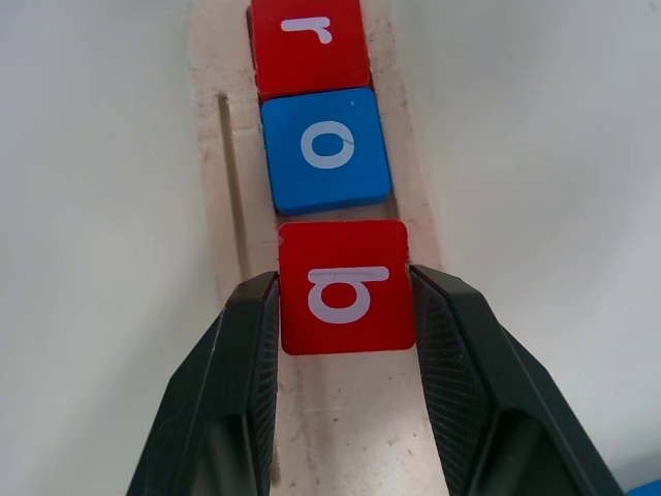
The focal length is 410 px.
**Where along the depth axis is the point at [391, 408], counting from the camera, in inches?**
Approximately 4.1 in.

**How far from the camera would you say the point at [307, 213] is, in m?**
Approximately 0.109 m.

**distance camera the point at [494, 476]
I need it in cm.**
Approximately 6.4 cm.

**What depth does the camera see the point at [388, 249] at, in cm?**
Approximately 9.9 cm.

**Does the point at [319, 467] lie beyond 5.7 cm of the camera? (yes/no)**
Yes.

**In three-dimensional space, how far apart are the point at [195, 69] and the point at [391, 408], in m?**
Approximately 0.111 m.

